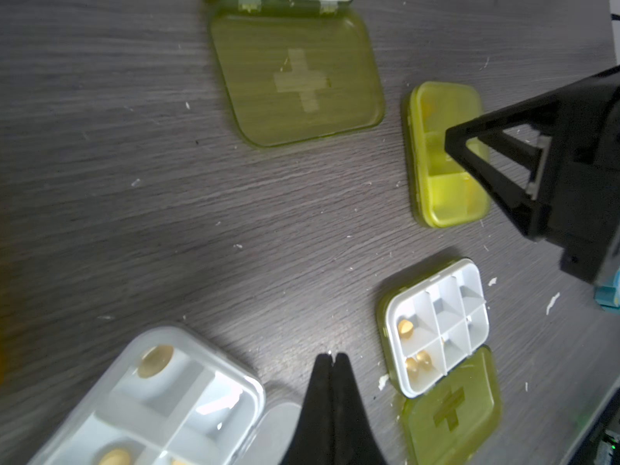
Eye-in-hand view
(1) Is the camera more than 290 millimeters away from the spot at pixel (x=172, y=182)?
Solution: no
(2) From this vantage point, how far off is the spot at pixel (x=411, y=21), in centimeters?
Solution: 19.2
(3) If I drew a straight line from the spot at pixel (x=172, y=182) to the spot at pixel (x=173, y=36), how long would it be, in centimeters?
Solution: 6.7
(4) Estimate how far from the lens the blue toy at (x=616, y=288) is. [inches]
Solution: 11.9
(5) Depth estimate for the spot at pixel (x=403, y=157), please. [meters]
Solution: 0.189
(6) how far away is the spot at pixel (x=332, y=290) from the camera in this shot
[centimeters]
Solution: 16.4
